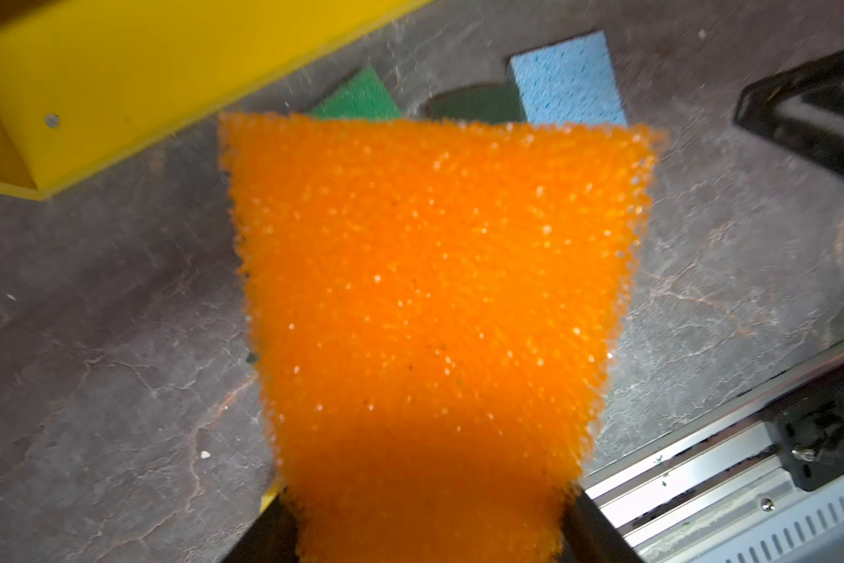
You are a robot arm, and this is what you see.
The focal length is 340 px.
Okay, the orange foam sponge located at (435, 247) versus the light blue sponge located at (564, 77): which one's closer to the camera? Return JSON.
Answer:
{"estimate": "orange foam sponge"}
How wide is the light blue sponge located at (564, 77) from the gripper's point of view? [centimetres] Return JSON.
Answer:
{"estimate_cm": 7.5}
